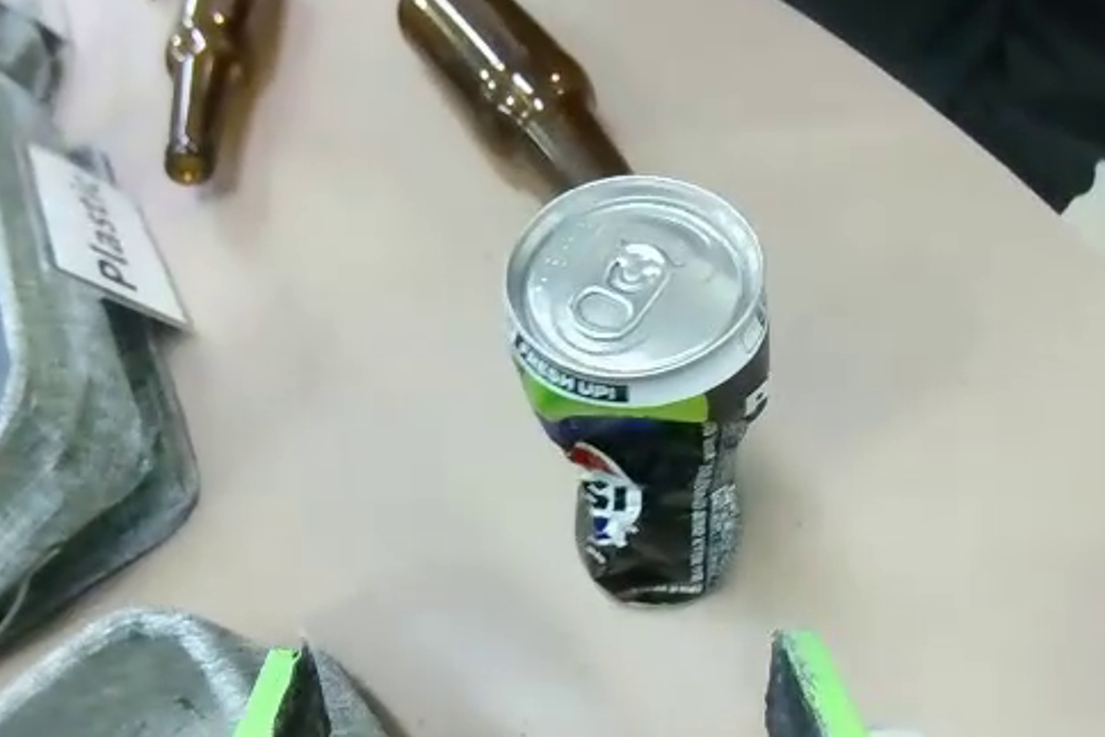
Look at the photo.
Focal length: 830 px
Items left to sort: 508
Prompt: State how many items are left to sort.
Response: There are 508 items left to sort.

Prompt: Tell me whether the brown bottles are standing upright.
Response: No, they're lying down.

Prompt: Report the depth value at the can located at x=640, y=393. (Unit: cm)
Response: 15.9 cm.

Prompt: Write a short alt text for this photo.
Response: A crumpled dark soda can stands on a pale table near brown glass bottles and grey containers.

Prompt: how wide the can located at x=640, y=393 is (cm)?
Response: 4.9 cm.

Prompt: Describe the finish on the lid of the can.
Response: The lid is shiny silver metal with a raised rim and circular ridges.

